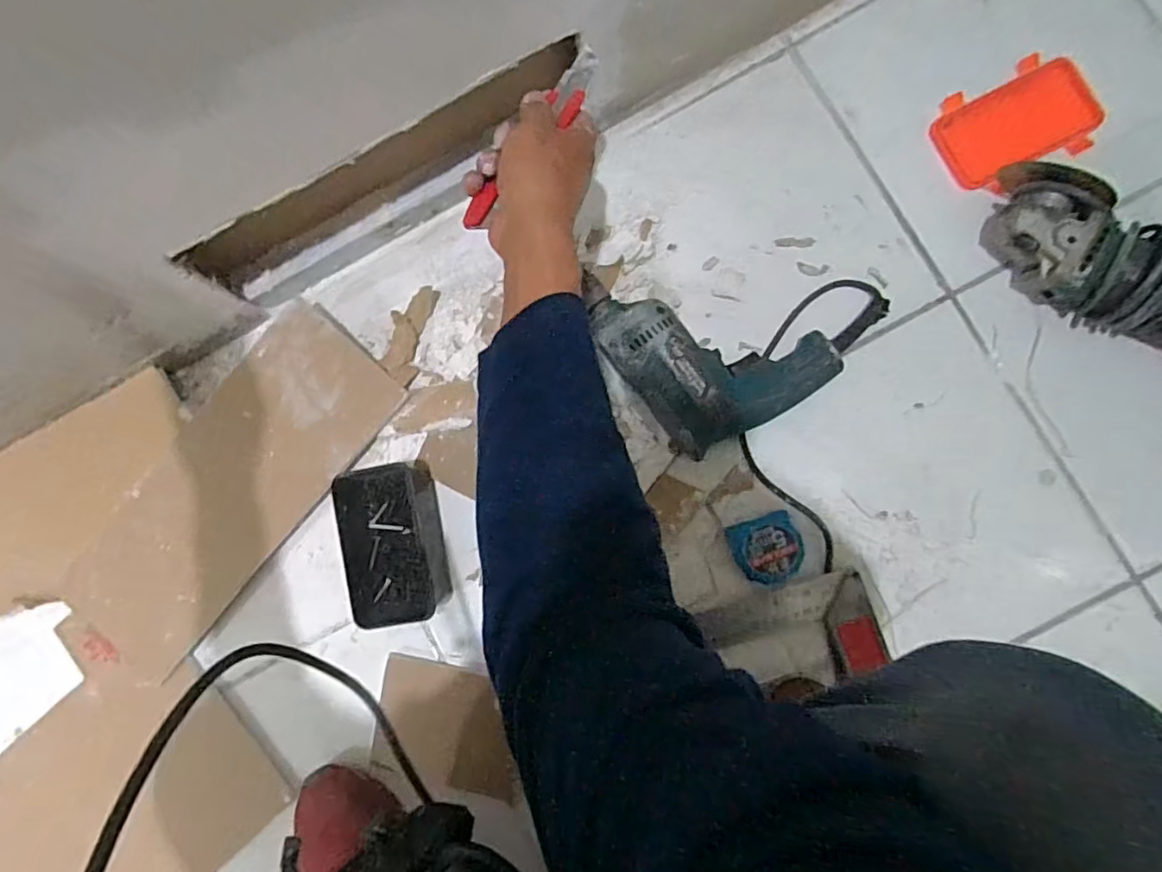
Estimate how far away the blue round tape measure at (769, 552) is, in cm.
53.5
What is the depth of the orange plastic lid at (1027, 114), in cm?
56.9
